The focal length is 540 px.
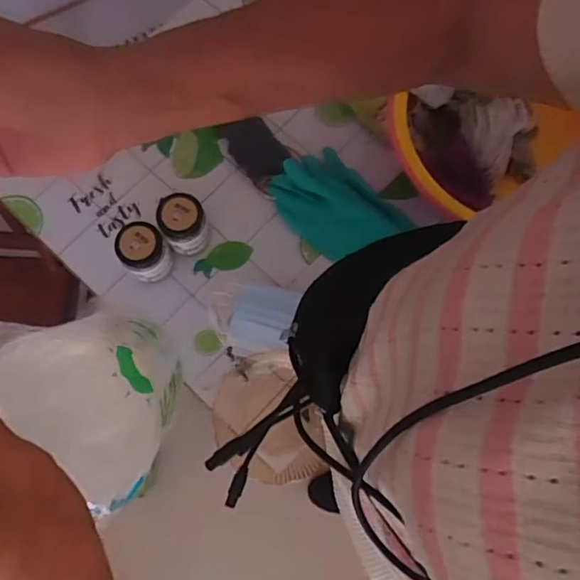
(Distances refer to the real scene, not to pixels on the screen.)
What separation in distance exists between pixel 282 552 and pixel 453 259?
125.6 centimetres

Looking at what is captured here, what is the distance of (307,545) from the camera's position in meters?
1.39

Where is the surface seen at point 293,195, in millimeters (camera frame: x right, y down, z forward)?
(5, -143, 818)

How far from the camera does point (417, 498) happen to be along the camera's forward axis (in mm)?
265

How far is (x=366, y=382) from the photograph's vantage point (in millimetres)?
404

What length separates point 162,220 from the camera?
0.75 meters

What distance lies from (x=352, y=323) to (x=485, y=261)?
7.95 inches

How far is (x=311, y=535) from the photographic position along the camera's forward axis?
1399mm

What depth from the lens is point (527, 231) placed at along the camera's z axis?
10.30 inches

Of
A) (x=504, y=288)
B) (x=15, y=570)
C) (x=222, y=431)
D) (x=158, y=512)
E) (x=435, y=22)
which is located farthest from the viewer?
(x=158, y=512)

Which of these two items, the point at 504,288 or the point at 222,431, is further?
the point at 222,431

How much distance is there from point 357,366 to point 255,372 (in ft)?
1.15

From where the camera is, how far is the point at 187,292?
81.5cm

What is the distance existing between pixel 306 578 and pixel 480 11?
1.38 meters

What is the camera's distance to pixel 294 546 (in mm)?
1375

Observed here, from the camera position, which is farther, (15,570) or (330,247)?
(330,247)

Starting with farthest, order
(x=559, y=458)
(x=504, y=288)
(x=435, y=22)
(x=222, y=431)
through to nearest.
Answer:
1. (x=222, y=431)
2. (x=435, y=22)
3. (x=504, y=288)
4. (x=559, y=458)

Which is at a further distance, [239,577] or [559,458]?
[239,577]

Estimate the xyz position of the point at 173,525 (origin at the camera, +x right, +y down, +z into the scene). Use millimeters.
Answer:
(-284, 572, 1305)

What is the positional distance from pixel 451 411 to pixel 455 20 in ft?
0.70

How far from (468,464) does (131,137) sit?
0.22 m

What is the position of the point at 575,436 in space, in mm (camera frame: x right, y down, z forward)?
(110, 57, 208)

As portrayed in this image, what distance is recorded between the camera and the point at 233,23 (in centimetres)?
26.6
